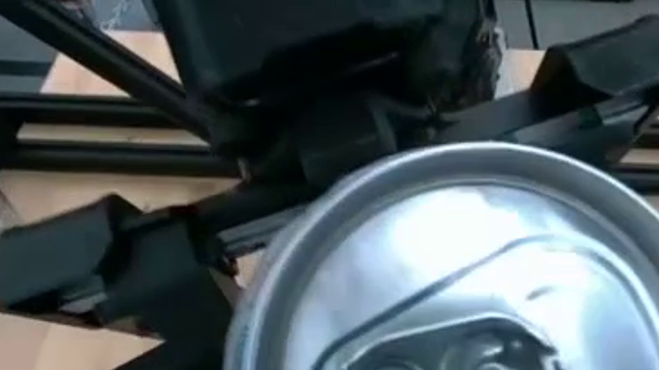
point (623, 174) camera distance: 0.48 meters
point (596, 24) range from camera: 2.06 meters
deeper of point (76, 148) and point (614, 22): point (614, 22)
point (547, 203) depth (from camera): 0.07 meters
